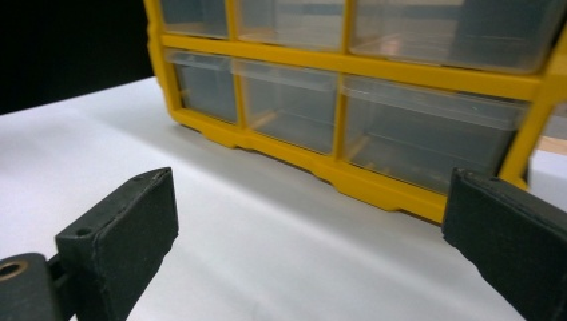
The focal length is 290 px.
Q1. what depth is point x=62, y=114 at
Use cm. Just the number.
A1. 46.2

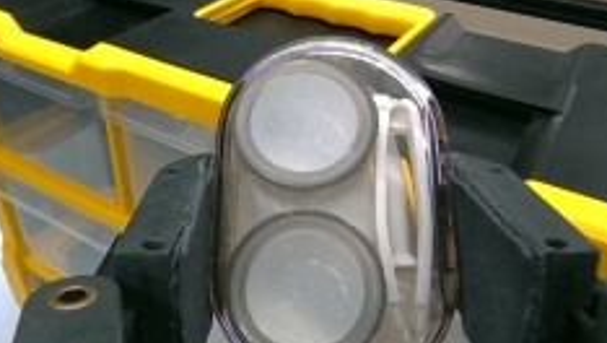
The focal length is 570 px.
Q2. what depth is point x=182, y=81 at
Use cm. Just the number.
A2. 23.0

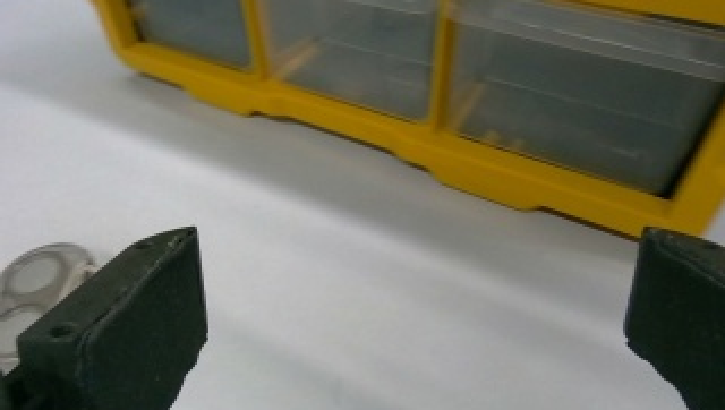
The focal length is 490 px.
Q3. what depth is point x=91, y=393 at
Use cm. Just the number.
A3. 6.2

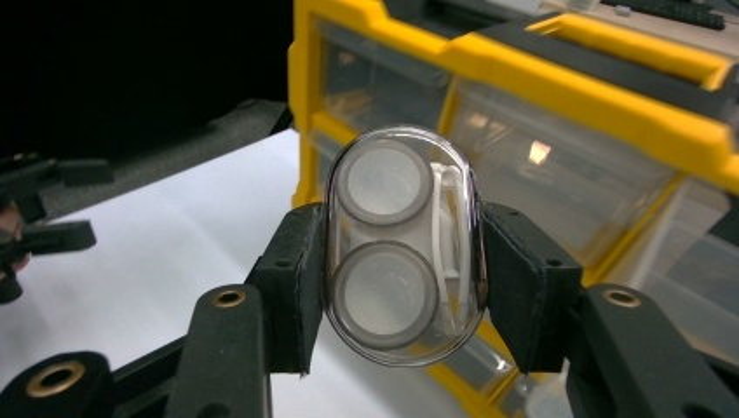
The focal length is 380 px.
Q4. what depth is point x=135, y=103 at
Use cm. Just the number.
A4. 127.1

